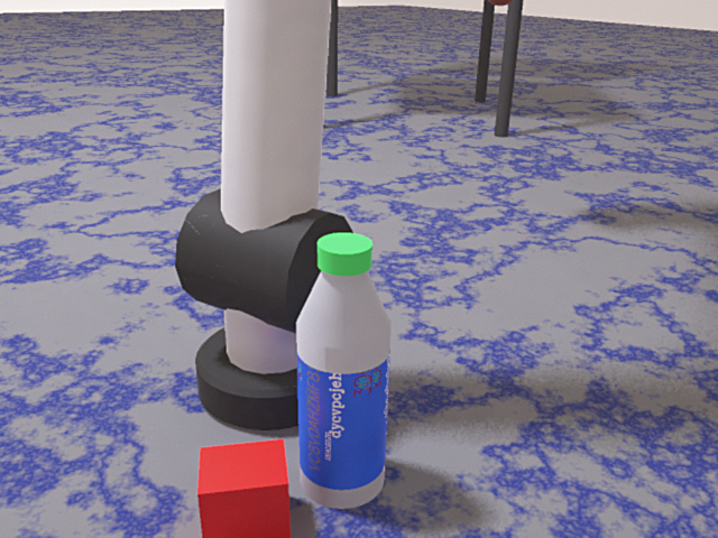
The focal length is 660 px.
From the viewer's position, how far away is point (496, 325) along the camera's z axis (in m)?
0.62

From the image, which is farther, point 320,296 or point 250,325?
point 250,325

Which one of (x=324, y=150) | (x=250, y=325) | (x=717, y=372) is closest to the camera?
(x=250, y=325)

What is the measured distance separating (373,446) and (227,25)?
0.28 metres

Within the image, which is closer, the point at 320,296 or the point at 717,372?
the point at 320,296

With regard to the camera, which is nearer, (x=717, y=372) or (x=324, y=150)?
(x=717, y=372)

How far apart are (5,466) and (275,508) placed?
19.6 centimetres

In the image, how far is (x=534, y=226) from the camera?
85.7 centimetres

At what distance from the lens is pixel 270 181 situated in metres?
0.42

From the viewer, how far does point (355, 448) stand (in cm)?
38.6

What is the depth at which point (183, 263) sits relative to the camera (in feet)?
1.50

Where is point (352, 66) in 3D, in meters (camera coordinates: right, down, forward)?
(-0.021, -0.679, 2.199)

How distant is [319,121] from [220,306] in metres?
0.15

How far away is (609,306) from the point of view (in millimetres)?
656

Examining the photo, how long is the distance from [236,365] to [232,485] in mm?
134

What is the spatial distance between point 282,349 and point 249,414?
0.05 m

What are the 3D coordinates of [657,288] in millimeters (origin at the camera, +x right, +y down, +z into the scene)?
(320, 21, 696)

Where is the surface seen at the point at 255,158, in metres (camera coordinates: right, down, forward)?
(-0.066, -0.070, 0.419)

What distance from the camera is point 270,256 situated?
0.42m

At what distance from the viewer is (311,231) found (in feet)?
1.40

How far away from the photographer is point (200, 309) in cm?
63.3

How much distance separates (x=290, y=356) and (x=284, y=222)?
10.4 cm

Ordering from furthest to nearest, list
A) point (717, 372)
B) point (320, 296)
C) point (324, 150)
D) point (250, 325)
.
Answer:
point (324, 150), point (717, 372), point (250, 325), point (320, 296)
